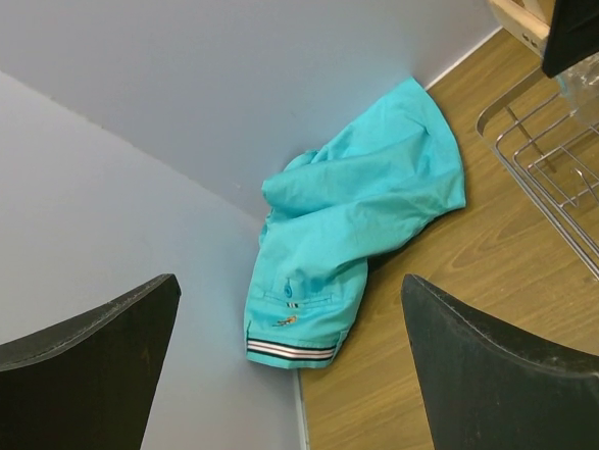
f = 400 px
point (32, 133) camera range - 526 mm
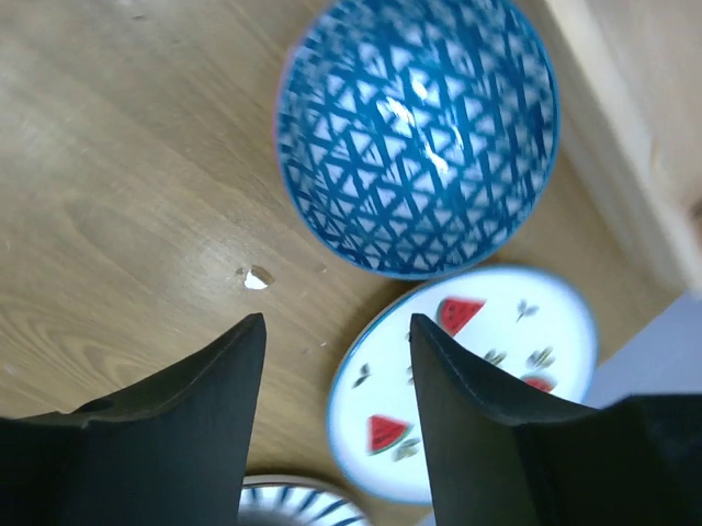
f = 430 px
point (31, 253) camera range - 219 mm
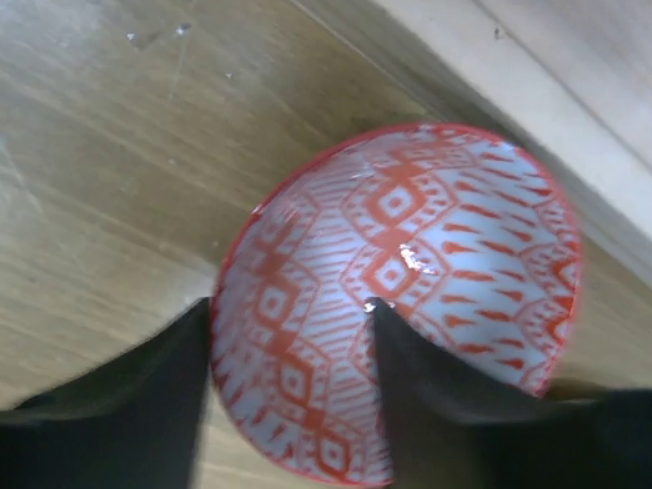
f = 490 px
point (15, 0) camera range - 137 mm
